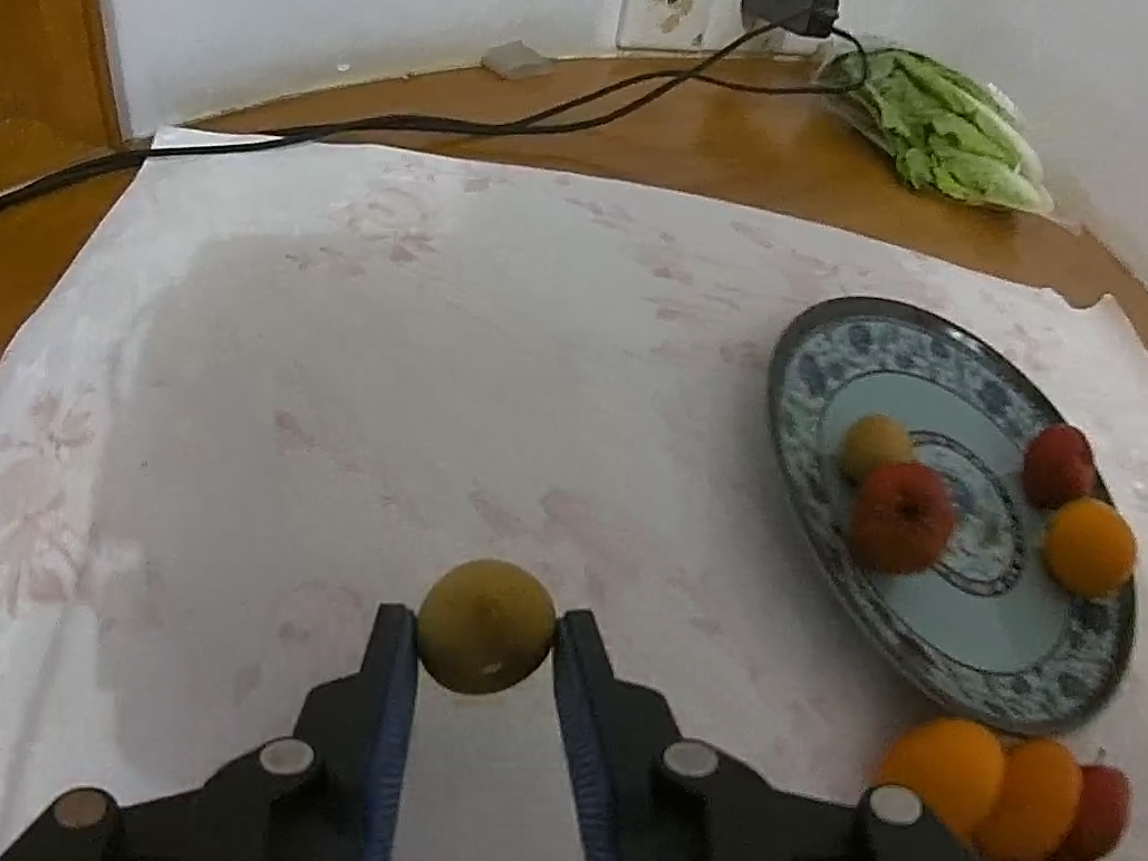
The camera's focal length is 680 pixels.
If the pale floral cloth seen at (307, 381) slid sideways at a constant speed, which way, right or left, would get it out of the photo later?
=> right
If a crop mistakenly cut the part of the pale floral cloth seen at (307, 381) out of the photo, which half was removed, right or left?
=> left
